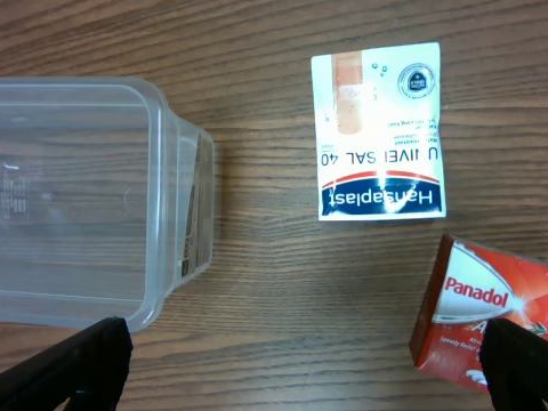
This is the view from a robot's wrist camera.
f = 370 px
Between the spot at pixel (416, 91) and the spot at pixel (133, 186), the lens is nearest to the spot at pixel (416, 91).
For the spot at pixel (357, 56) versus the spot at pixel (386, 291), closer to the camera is the spot at pixel (357, 56).
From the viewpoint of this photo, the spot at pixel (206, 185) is twenty-seven centimetres away.
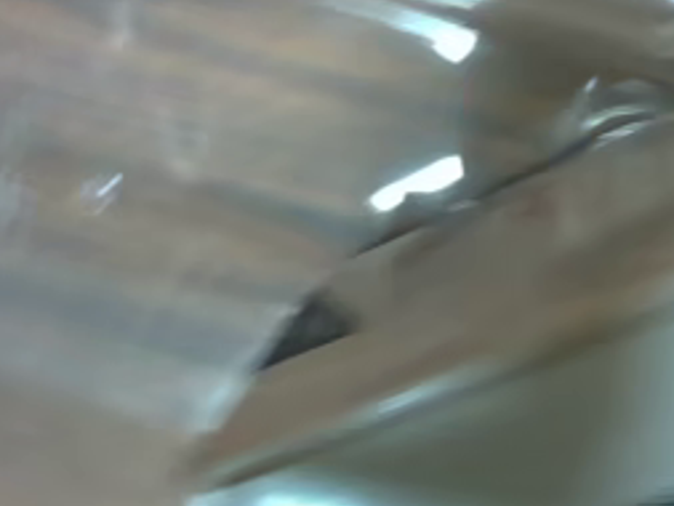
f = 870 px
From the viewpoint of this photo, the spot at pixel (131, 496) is twenty-three centimetres away.
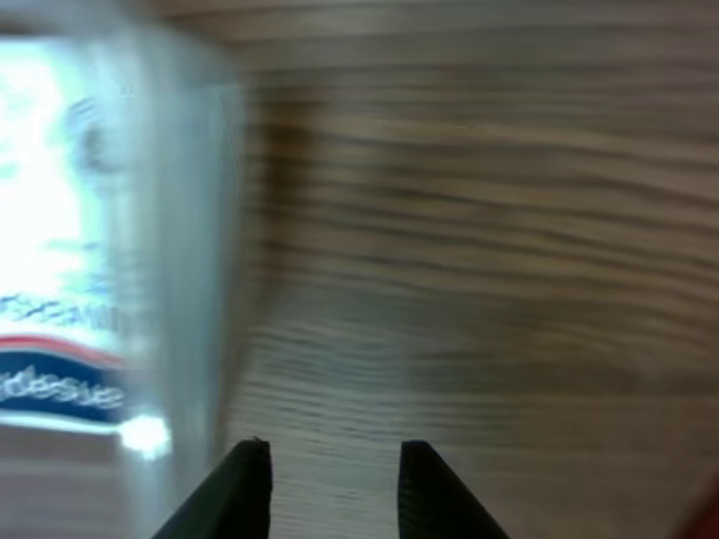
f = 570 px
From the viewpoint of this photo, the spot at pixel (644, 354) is eighteen centimetres away.
